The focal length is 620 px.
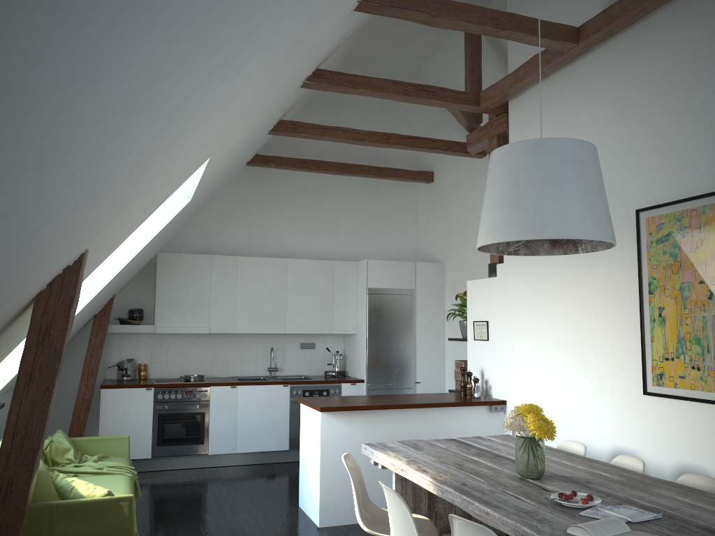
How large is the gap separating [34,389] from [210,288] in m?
4.63

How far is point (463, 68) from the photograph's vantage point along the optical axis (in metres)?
7.15

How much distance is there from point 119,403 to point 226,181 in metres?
2.68

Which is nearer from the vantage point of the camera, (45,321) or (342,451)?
(45,321)

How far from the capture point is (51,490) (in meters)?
3.39

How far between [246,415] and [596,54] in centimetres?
497

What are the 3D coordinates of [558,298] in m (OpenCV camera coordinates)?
(1.55, 0.23, 4.75)

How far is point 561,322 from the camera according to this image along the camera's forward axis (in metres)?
4.72

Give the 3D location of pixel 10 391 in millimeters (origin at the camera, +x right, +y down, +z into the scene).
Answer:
(-3057, 1093, 5460)

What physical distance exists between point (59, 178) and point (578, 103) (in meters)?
4.04

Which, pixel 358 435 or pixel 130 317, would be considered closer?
pixel 358 435

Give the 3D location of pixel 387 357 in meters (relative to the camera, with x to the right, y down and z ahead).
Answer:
(0.37, 1.08, 7.48)

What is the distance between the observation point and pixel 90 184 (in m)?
1.84

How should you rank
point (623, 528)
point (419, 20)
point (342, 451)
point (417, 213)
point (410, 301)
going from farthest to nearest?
point (417, 213) → point (410, 301) → point (342, 451) → point (419, 20) → point (623, 528)

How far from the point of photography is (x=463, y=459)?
11.7 feet

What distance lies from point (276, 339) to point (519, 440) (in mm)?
5056

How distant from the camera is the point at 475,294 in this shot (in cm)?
592

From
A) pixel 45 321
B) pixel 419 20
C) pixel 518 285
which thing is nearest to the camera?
pixel 45 321

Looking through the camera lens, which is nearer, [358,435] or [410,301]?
[358,435]

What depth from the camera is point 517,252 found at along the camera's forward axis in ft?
11.7

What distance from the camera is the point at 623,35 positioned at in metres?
4.22

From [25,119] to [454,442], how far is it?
11.6ft

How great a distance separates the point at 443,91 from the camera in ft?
17.7
